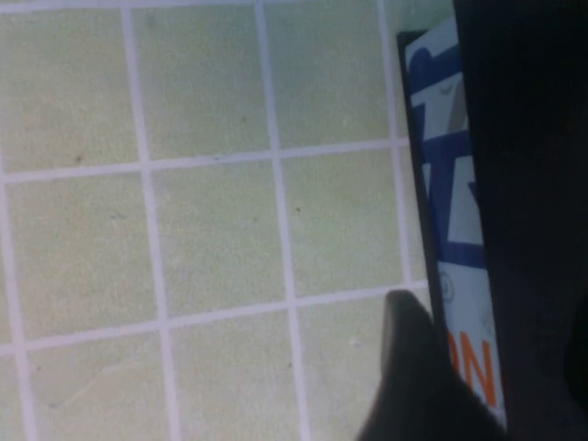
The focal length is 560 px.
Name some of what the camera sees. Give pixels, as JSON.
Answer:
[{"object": "glasses case", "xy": [454, 238]}]

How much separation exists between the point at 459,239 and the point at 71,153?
0.382 feet

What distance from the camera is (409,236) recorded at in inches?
7.26

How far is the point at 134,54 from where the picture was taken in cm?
16.5

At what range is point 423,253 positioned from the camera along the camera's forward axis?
185mm

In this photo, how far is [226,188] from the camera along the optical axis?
0.563 ft

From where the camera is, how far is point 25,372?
16.1 centimetres

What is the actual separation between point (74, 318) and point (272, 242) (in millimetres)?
62

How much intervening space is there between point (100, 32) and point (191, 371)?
10.4 centimetres

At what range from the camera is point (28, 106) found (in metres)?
0.159

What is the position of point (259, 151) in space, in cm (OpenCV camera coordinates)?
(-1.0, -2.5, 17.3)

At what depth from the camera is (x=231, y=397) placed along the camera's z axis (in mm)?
174

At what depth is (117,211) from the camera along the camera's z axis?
0.165 meters

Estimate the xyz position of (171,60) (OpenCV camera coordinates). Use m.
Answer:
(-0.036, -0.052, 0.168)

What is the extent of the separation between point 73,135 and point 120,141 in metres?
0.013
